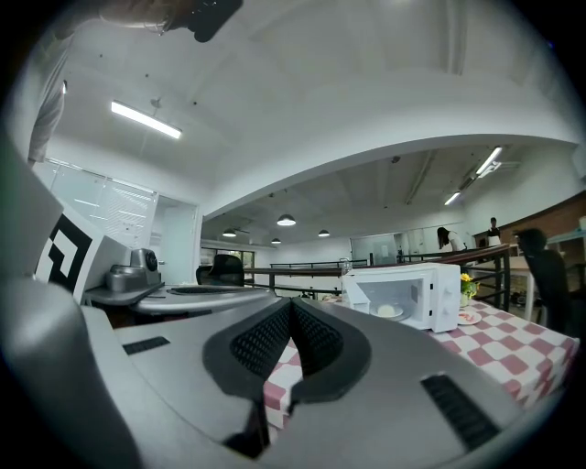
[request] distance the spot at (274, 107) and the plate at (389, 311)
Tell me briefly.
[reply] Just about 2.97 meters.
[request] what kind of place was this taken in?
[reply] It's a big indoor space with white walls, a high ceiling and railings, like an open office or lab.
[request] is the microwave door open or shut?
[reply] The microwave door is open.
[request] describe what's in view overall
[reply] A grey gripper with dark textured fingers fills the foreground, seen through a fisheye lens. Beyond it, a white microwave sits on a table with a checked cloth, with yellow flowers and a plate next to it. Behind that is a large white room with railings, ceiling lights and a couple of people in the distance.
